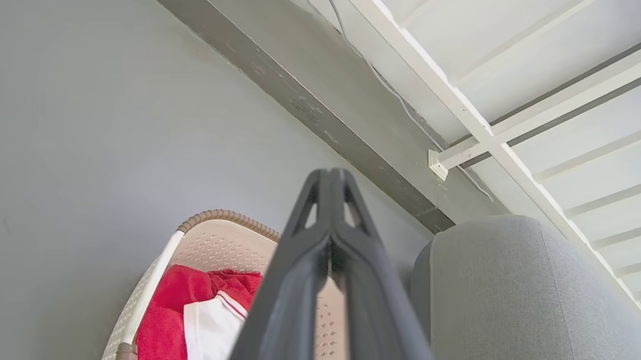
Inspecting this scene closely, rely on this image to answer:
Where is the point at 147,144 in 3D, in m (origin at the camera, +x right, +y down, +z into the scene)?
(-0.250, -0.052, 0.528)

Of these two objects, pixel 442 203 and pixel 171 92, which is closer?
pixel 171 92

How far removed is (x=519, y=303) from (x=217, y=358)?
43.8 cm

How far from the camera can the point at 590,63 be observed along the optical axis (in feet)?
2.926

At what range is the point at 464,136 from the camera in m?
1.104

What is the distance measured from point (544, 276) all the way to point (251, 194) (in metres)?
0.479

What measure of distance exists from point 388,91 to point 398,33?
0.273 meters

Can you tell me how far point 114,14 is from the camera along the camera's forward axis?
0.573 metres

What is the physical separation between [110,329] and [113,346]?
9.9 cm

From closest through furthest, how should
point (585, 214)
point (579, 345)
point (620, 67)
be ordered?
point (579, 345) < point (620, 67) < point (585, 214)

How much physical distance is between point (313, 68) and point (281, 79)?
0.311ft

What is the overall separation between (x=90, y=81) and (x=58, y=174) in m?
0.150

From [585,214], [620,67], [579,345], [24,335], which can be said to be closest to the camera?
[24,335]

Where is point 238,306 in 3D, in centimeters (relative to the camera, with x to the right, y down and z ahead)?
(-10.1, 15.5, 46.2)

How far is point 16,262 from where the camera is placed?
37.4 centimetres

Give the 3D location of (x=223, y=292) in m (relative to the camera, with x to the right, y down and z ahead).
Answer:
(-0.119, 0.137, 0.460)

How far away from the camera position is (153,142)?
535 mm

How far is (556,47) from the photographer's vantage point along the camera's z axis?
2.955 ft

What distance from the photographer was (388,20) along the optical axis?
730 millimetres

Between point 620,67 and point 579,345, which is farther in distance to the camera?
point 620,67

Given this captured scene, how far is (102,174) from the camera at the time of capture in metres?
0.467

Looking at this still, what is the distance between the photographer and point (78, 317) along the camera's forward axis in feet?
1.301

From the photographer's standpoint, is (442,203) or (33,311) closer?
(33,311)
